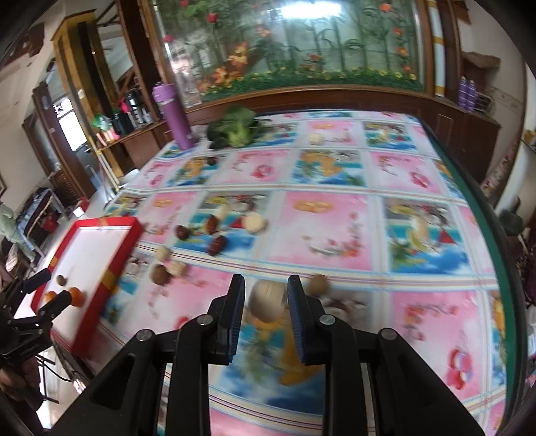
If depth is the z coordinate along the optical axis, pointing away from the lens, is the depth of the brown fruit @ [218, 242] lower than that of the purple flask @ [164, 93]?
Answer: Yes
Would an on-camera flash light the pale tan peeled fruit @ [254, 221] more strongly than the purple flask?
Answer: Yes
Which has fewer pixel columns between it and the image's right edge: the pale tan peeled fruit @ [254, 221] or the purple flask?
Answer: The pale tan peeled fruit
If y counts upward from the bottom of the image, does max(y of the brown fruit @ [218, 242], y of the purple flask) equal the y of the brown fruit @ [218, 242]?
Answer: No
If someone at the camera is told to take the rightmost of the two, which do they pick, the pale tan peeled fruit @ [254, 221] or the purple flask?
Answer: The pale tan peeled fruit
